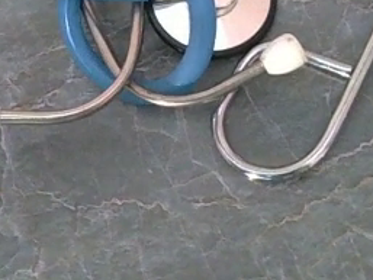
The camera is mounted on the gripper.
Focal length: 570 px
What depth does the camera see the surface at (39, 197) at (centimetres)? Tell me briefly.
The camera is separated from the surface at (39, 197) by 20.5 cm.
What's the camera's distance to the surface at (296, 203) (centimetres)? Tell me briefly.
From the viewpoint of this photo, the surface at (296, 203) is 18.4 cm away.
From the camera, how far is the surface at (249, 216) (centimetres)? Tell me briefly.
The surface at (249, 216) is at a depth of 18.7 cm.
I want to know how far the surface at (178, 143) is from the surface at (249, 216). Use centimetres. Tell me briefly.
The real-world distance between the surface at (178, 143) and the surface at (249, 216) is approximately 3.4 cm.
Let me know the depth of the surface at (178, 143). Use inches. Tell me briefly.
Seen from the camera, the surface at (178, 143) lies at a depth of 7.8 in.
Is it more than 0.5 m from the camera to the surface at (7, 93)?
no
